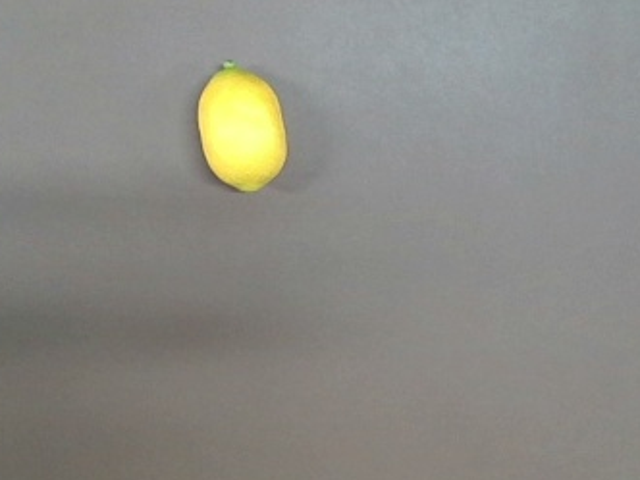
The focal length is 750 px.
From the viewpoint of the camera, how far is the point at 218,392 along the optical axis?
609mm

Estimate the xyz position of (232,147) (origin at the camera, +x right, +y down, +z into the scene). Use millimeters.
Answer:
(-61, -64, 524)

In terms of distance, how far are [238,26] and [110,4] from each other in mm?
94

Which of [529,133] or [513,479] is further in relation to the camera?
[513,479]

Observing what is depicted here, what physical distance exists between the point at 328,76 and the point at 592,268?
258mm

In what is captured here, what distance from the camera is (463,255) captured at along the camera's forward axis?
0.592 meters

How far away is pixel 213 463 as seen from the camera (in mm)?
620

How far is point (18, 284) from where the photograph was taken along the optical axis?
0.591m

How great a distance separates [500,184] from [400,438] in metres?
0.225

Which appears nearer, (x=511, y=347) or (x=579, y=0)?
(x=579, y=0)

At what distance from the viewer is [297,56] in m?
0.564

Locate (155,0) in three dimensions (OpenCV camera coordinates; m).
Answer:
(-0.121, -0.175, 0.555)

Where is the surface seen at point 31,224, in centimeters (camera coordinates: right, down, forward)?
(-22.6, -1.2, 58.3)

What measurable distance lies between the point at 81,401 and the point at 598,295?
43.0cm

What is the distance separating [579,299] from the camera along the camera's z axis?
0.599m

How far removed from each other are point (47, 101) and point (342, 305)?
0.903 feet

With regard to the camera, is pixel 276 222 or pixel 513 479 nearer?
pixel 276 222

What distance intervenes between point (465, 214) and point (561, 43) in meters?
0.145

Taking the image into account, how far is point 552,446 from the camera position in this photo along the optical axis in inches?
24.49

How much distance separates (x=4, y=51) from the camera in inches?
22.01

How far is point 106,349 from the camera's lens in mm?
601
